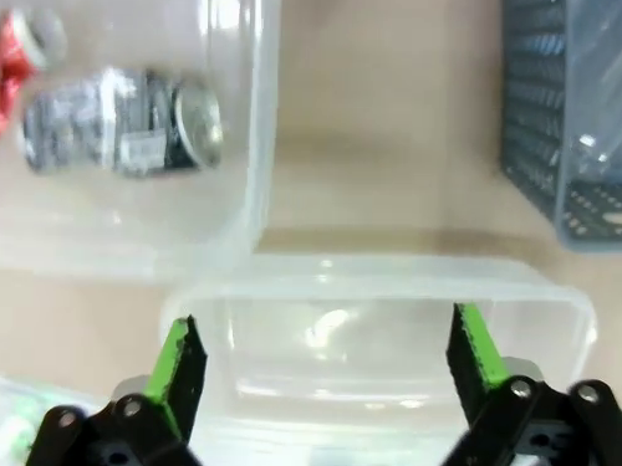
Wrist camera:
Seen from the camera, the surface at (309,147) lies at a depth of 13.8 in.
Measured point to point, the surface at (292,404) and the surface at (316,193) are 9.1 in apart.
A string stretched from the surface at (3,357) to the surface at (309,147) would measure 17.7 in.
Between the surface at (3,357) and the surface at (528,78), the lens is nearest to the surface at (528,78).
